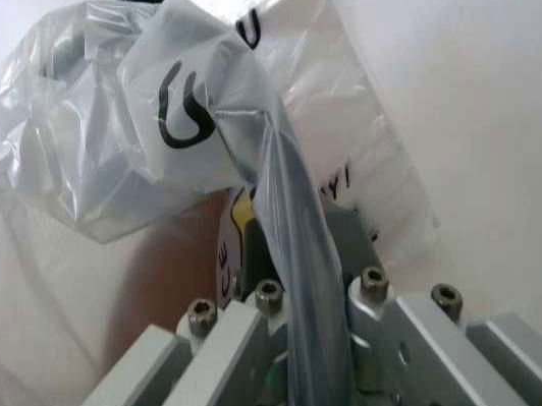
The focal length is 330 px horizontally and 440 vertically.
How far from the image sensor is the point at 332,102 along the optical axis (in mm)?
339

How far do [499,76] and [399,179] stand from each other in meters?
0.117

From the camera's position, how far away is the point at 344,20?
32.6 cm

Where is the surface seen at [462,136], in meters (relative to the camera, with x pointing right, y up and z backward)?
(0.200, 0.052, -0.352)

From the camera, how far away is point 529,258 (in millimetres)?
388

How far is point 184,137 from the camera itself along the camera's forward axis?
0.337 feet

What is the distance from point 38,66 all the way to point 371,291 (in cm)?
13.5

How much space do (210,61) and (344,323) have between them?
0.227 feet

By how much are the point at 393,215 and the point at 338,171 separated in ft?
0.250

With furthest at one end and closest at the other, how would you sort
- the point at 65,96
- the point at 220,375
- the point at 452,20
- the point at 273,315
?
the point at 452,20 > the point at 65,96 > the point at 273,315 > the point at 220,375

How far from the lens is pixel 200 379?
0.063 meters

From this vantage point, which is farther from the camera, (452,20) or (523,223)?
(523,223)

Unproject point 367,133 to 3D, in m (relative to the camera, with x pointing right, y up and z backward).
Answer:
(0.100, 0.054, -0.349)

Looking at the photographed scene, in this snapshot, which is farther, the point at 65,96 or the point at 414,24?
the point at 414,24

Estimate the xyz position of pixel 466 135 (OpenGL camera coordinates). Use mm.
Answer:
(203, 53, -351)

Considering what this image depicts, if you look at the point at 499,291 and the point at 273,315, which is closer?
the point at 273,315

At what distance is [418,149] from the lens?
0.361m

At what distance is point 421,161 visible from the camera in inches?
14.36

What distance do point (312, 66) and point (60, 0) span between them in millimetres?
281

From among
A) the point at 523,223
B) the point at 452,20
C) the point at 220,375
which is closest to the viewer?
the point at 220,375

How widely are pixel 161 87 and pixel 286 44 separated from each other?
9.57 inches

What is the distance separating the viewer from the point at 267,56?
1.065ft

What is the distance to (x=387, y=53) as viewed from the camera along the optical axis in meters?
0.334
